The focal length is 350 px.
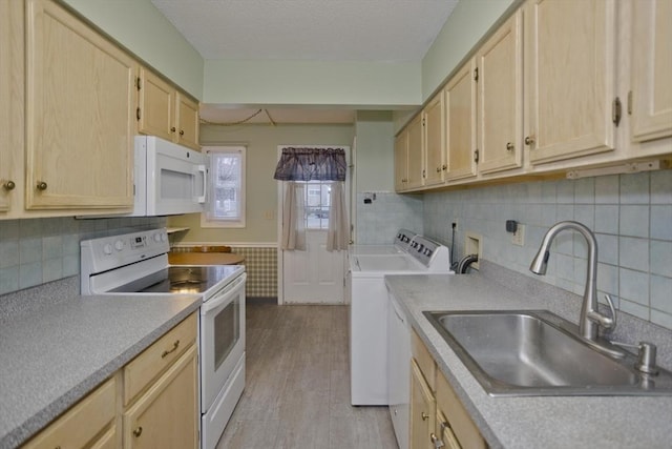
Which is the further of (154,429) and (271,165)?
(271,165)

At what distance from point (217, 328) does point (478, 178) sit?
1.52 meters

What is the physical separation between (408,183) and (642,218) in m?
1.86

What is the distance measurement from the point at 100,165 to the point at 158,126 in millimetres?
508

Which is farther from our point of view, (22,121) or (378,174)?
(378,174)

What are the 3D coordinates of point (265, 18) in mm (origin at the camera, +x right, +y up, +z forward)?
(-388, 1127, 1911)

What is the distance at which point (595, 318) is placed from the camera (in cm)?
109

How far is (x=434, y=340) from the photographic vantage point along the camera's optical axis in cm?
115

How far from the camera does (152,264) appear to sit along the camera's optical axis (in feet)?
7.20

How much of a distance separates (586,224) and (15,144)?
191 centimetres

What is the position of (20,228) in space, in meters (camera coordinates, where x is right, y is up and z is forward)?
(-1.24, -0.02, 1.38)

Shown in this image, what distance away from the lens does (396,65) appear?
2.44m

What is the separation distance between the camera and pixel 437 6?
5.96 ft

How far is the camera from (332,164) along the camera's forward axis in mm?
4375

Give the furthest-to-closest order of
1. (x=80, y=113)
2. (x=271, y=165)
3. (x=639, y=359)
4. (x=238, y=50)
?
1. (x=271, y=165)
2. (x=238, y=50)
3. (x=80, y=113)
4. (x=639, y=359)

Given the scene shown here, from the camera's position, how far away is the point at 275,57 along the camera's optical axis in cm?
237

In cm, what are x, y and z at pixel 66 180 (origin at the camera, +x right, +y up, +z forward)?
(-98, 16, 127)

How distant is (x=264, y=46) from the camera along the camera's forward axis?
2230mm

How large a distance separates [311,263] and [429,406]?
3.43 m

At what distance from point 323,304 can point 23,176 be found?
3.76 meters

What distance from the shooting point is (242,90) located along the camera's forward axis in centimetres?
242

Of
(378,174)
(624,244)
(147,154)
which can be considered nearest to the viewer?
(624,244)

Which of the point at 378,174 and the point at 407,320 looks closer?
the point at 407,320
